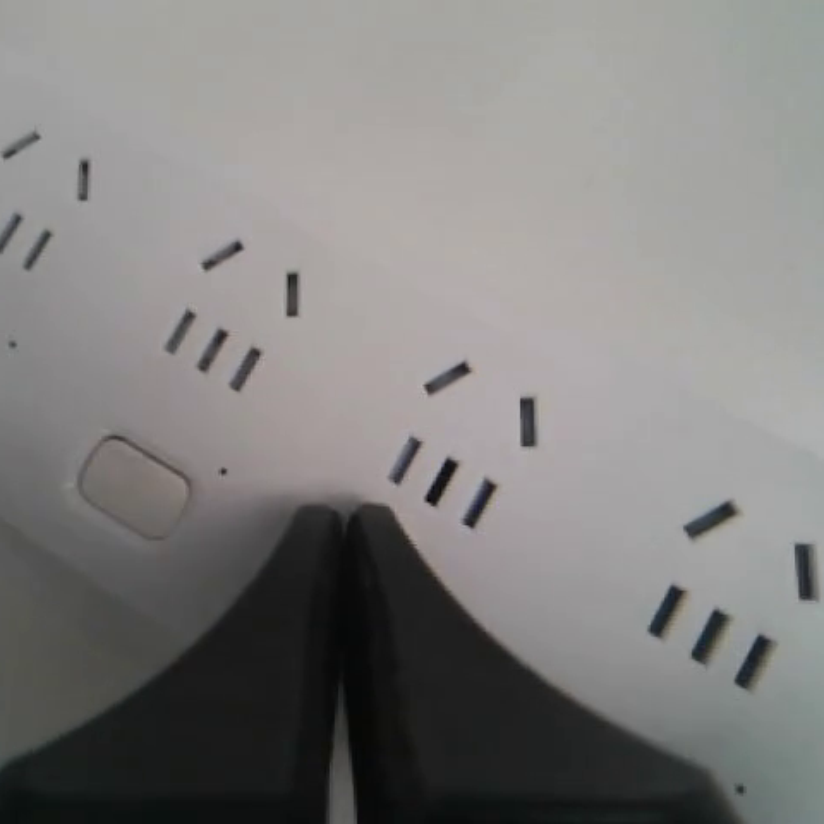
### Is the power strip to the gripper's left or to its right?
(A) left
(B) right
(B)

